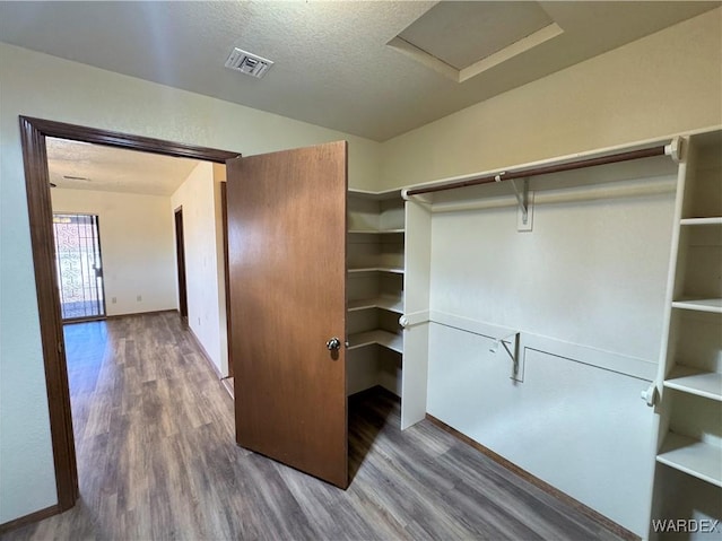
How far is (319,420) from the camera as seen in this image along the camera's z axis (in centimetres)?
186

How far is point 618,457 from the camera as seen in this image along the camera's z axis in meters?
1.53

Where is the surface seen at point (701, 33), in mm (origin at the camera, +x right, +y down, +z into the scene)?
(1415, -987, 1274)

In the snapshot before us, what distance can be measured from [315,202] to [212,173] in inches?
81.0

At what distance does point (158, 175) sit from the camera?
4367 millimetres

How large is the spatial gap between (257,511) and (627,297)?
87.4 inches

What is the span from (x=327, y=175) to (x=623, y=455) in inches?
82.3

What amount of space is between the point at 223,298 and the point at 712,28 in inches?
148

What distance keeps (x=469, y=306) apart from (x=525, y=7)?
5.36 feet

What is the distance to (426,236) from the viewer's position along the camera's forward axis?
7.69 feet

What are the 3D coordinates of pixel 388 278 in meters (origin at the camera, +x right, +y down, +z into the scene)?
(0.25, 0.07, 2.84)

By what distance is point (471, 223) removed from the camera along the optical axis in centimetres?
212

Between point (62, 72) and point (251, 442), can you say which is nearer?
point (62, 72)

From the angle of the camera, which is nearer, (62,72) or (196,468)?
(62,72)

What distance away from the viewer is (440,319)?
7.74ft

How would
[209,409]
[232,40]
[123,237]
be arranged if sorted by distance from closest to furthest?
1. [232,40]
2. [209,409]
3. [123,237]

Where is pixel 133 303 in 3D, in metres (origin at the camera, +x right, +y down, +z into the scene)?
(-4.54, 0.66, 6.11)

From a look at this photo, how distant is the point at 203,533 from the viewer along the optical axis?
5.07 ft

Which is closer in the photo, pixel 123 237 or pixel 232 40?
pixel 232 40

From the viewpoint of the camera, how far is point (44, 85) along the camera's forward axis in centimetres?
152

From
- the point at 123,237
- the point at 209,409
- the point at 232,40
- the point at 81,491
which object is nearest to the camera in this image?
the point at 232,40

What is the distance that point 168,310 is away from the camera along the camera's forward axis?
256 inches

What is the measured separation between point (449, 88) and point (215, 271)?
280cm
